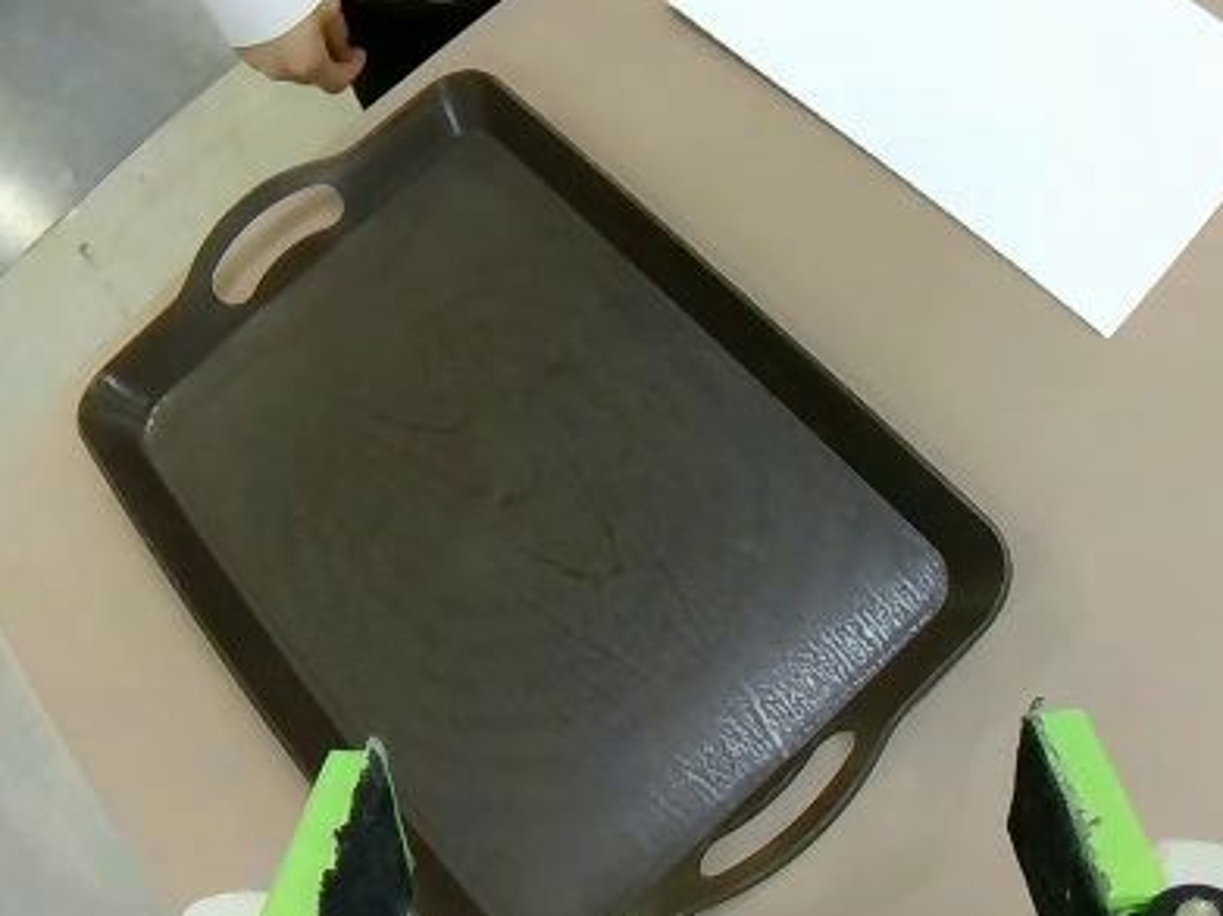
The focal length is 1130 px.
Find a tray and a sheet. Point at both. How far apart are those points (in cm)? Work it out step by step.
Tray: at (502, 498), depth ≈ 52.0 cm
Sheet: at (1014, 67), depth ≈ 57.0 cm
Offset in the image plane ≈ 34.8 cm
Depth offset = 57.0 - 52.0 = 5.0 cm
Distance = sqrt(offset in the image plane^2 + depth offset^2) = sqrt(34.8^2 + 5.0^2) = 35.2 cm
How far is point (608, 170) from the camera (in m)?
0.580
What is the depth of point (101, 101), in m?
1.840
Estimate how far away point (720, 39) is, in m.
0.600
